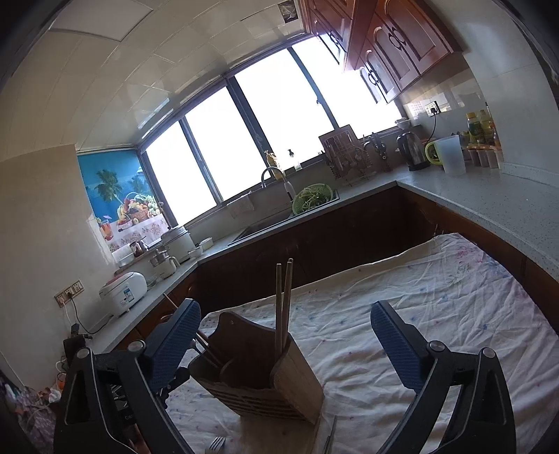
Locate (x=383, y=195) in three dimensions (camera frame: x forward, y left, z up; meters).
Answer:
(1.078, -0.548, 0.245)

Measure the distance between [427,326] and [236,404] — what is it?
32.0 centimetres

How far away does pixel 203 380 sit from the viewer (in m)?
0.232

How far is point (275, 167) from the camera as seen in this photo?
160.1cm

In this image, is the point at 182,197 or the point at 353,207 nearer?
the point at 353,207

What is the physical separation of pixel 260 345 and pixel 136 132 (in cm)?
258.8

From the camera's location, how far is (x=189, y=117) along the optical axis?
1850mm

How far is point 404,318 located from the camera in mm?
319

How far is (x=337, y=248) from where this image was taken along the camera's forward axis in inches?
49.11

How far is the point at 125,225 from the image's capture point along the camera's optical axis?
161.9 cm

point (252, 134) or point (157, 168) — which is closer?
point (252, 134)

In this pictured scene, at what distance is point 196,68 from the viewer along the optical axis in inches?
51.02

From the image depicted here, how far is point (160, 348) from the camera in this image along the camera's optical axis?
0.222 feet

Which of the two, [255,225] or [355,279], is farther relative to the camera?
[255,225]

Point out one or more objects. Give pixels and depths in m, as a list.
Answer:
- holder (259, 370): 0.240 m

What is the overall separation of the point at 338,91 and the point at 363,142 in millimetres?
617

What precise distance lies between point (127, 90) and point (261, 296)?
1931 mm

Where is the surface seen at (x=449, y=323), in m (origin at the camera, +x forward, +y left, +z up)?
(0.249, -0.263, -0.133)
